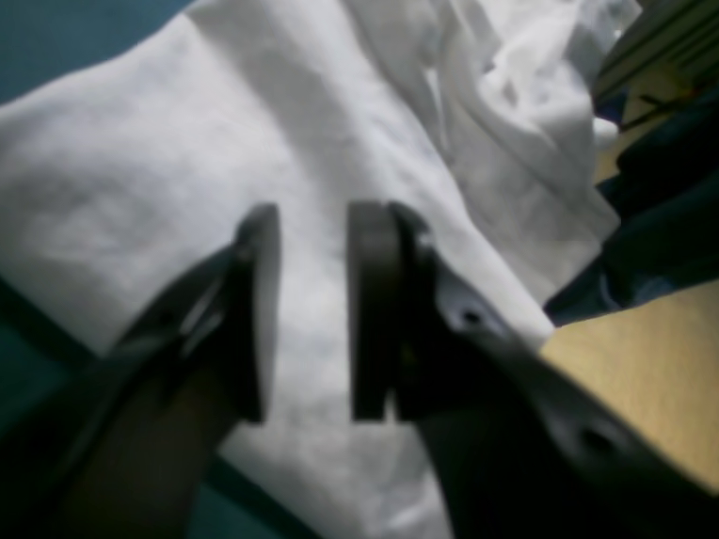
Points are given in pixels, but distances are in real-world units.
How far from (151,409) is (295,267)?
12.3 centimetres

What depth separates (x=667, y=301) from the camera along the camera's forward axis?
5.259 ft

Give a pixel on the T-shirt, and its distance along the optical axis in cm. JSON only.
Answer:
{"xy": [170, 156], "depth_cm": 16.7}

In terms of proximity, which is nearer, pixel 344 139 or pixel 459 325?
pixel 459 325

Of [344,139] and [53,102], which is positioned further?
[344,139]

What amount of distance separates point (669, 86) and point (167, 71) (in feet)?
2.672

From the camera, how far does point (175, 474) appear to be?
7.9cm

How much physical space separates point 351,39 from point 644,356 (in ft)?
4.963

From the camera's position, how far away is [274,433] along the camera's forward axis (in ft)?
0.561

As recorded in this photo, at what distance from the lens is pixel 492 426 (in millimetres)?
73

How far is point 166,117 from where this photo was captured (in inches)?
6.79

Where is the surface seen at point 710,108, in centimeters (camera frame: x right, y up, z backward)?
(50.8, 23.4, -77.4)

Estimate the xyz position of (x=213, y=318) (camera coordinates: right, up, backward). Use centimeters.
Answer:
(-2.4, -0.8, -8.3)

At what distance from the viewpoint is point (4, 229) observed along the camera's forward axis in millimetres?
136

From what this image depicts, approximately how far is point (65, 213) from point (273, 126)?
0.086 meters

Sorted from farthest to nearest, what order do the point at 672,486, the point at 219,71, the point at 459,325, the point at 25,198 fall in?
the point at 219,71 > the point at 25,198 > the point at 459,325 > the point at 672,486

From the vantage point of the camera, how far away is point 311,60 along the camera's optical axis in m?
0.199

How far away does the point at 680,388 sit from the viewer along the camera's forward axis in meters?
1.491
